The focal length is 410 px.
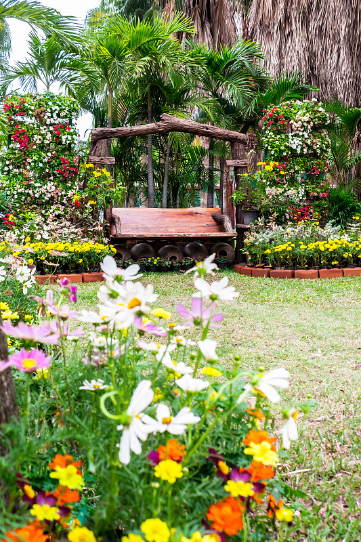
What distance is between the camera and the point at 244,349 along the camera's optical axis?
9.44ft

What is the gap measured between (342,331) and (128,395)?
2805 millimetres

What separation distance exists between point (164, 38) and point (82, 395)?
8.35 m

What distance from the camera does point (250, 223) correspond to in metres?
7.33

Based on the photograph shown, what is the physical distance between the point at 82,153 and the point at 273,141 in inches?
153

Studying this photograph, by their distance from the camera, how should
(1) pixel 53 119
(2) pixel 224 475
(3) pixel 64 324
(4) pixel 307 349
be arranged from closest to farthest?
1. (2) pixel 224 475
2. (3) pixel 64 324
3. (4) pixel 307 349
4. (1) pixel 53 119

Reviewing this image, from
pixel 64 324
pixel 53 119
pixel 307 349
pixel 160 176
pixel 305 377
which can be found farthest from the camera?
pixel 160 176

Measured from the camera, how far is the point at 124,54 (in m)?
7.53

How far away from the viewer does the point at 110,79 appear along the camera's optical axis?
7547mm

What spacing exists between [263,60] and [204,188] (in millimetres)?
3603

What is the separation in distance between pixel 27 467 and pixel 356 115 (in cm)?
951

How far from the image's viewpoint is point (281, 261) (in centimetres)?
630

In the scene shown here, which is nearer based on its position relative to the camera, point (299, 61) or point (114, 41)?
point (114, 41)

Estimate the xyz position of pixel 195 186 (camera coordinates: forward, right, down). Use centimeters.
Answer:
(1258, 45, -257)

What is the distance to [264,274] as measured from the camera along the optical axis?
6254 millimetres

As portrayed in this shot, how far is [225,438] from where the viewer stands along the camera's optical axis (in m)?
0.96

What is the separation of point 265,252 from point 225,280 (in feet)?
17.9

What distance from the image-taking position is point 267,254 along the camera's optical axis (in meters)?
6.43

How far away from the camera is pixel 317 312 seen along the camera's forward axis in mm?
3953

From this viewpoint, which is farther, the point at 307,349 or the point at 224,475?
the point at 307,349

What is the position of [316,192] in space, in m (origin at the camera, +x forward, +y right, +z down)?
(7.45, 2.46, -1.41)

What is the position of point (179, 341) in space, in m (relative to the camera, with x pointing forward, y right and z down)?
(1.10, 0.00, 0.19)

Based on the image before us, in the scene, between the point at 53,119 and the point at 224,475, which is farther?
the point at 53,119
